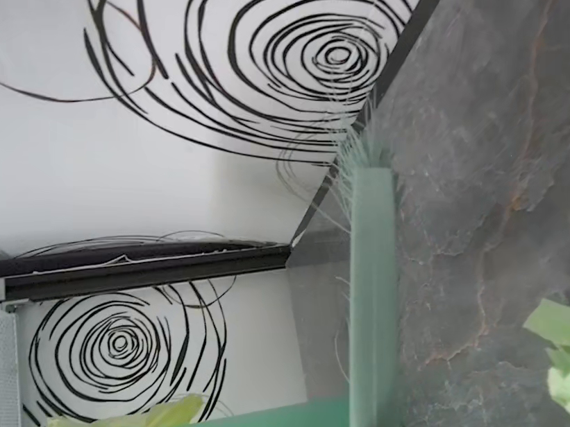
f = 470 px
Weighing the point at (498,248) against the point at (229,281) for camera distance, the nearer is the point at (498,248).
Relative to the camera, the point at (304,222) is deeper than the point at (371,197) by 54 centimeters.
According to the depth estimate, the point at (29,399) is 67 centimeters from the camera.
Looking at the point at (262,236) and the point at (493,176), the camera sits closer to the point at (493,176).
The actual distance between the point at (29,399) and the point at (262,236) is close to 37 centimeters.
